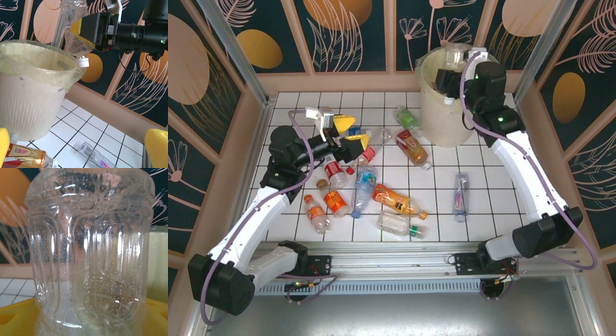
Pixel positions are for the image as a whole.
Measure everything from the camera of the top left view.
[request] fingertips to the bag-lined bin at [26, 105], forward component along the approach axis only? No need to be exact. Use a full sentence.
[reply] The along-axis distance from the fingertips to the bag-lined bin at [26, 105] works out to 0.29 m.
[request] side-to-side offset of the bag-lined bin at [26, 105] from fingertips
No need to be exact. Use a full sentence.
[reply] The arm's lateral step to align the jaws with the bag-lined bin at [26, 105] is 0.15 m to the left.
